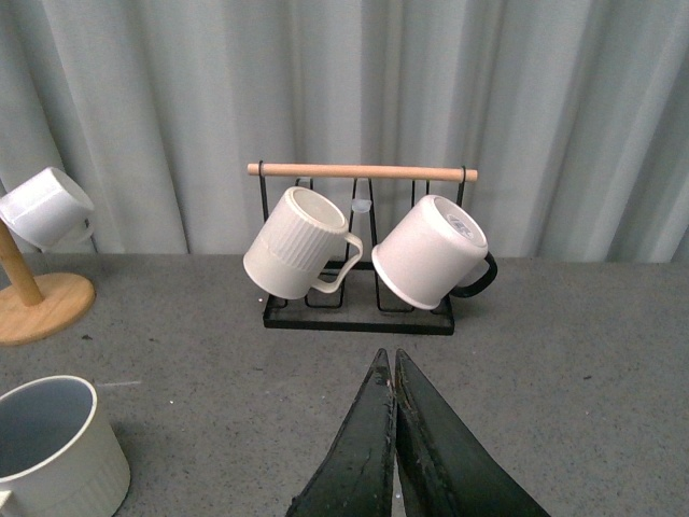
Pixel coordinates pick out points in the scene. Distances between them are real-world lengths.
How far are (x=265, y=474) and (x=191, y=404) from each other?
4.35 inches

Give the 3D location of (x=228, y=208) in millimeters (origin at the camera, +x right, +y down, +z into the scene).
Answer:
(-166, -79, 612)

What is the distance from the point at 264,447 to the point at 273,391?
0.063 meters

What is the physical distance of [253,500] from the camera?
13.32 inches

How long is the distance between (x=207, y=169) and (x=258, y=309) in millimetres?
207

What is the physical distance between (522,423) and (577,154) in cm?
39.4

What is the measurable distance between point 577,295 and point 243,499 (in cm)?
47.6

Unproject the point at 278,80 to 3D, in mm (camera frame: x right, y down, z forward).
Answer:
(-82, -224, 521)

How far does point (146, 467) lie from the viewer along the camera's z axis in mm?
361

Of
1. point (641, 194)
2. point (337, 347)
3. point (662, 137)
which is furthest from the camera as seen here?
point (641, 194)

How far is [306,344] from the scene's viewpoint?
0.488 m

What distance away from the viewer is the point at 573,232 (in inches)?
25.42

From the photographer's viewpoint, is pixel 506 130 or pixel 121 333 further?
pixel 506 130

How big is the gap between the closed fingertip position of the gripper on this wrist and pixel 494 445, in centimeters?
33.5

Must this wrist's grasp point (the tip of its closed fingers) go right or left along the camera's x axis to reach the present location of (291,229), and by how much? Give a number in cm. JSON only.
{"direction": "left", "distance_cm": 6.1}

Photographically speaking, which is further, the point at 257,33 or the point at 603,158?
the point at 603,158

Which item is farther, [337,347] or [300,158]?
[300,158]

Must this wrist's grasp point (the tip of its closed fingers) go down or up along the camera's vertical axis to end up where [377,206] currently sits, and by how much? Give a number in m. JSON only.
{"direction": "up", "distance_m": 0.095}

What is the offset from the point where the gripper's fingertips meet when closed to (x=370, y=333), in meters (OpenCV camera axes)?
(0.022, 0.059, 0.404)

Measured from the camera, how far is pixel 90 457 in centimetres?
29.2

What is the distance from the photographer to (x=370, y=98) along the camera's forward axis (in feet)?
1.745

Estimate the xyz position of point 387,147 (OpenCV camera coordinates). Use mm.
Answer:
(58, -161, 591)

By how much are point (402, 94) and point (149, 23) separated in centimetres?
31.4

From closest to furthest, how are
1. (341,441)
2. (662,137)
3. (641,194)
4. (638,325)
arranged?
1. (341,441)
2. (638,325)
3. (662,137)
4. (641,194)

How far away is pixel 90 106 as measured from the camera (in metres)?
0.516

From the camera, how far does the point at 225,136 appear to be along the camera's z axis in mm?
549

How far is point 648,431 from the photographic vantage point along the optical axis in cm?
38.9
